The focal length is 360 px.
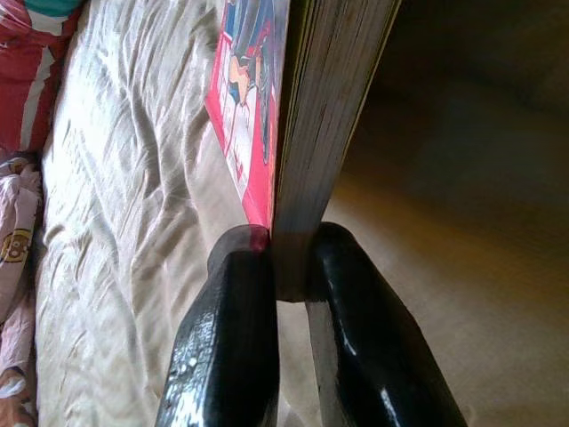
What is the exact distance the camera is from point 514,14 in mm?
101

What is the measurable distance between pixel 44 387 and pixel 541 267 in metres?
0.77

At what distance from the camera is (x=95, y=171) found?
52.0cm

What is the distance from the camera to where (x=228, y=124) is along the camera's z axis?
20.3 cm

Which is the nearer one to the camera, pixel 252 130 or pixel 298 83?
pixel 298 83

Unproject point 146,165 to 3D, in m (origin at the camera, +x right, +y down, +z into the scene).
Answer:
(-0.138, -0.044, 0.360)

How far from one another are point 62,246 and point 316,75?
0.72 meters

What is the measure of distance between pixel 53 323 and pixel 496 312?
0.73 metres

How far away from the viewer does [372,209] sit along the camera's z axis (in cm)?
12.9

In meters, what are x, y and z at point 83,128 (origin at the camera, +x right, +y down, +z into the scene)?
(-0.351, -0.142, 0.626)

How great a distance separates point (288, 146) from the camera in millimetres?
68

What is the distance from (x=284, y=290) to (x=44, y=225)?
36.46 inches

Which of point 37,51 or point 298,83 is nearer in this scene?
point 298,83

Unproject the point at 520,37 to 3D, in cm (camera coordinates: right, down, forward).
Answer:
(6.8, -4.9, 10.0)

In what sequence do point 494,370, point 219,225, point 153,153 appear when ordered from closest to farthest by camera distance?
point 494,370
point 219,225
point 153,153

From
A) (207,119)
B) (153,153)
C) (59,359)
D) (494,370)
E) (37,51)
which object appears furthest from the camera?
(37,51)

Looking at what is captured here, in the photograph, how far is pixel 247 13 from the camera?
151mm

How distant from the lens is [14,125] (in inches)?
36.16

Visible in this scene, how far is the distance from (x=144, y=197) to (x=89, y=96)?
0.39 metres

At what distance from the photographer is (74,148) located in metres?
0.67

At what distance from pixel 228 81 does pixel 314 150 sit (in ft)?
0.50

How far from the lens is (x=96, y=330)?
42.1cm

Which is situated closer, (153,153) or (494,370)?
(494,370)
